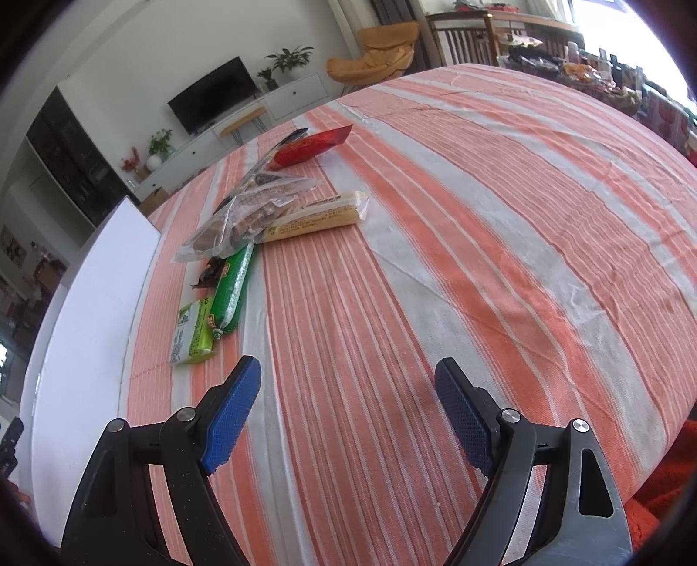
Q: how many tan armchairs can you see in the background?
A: There is one tan armchair.
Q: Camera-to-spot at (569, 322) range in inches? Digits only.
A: 4.1
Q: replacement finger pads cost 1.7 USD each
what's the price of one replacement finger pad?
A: One replacement finger pad costs 1.7 USD.
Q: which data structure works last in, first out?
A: A stack
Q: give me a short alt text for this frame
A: Open gripper over a striped tablecloth with snack packets
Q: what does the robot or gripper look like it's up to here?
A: It looks like it's about to pick up or sort the small packets on the table.
